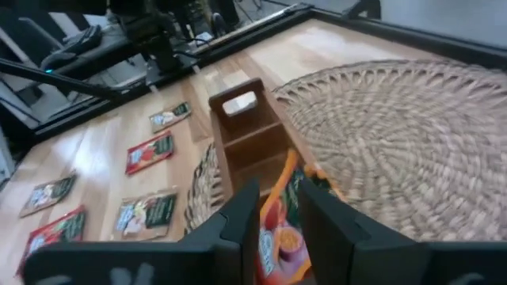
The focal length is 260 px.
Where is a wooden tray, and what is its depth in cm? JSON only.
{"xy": [256, 134], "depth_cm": 25.6}
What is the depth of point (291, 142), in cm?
23.5
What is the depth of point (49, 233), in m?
0.32
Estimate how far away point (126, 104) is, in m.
0.59
